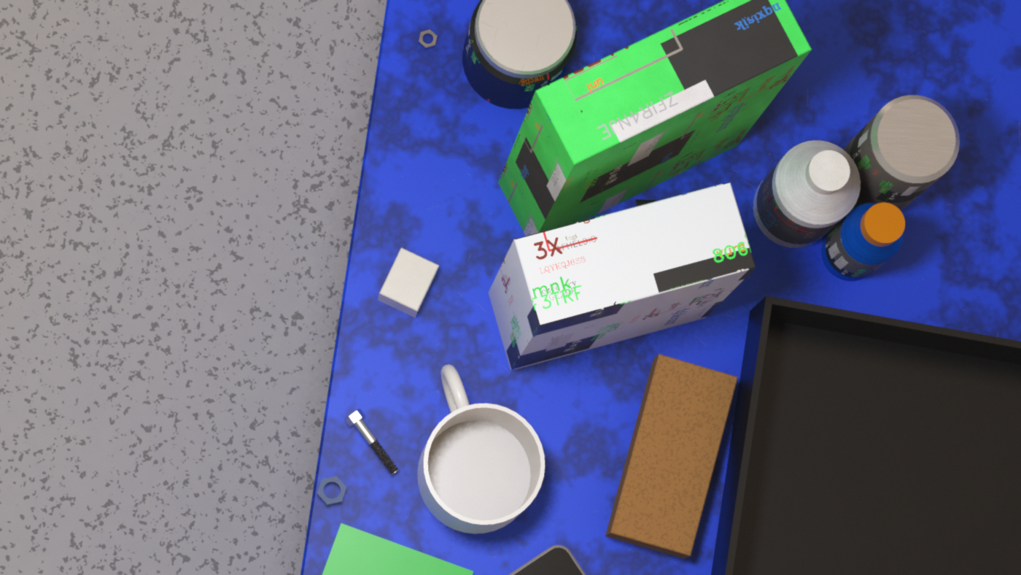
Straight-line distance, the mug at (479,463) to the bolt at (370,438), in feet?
0.3

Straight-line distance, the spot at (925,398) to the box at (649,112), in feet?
1.3

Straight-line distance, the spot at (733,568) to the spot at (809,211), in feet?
0.9

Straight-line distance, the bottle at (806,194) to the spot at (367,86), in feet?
2.7

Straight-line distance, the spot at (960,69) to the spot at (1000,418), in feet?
0.9

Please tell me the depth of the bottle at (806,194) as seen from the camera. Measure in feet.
6.3

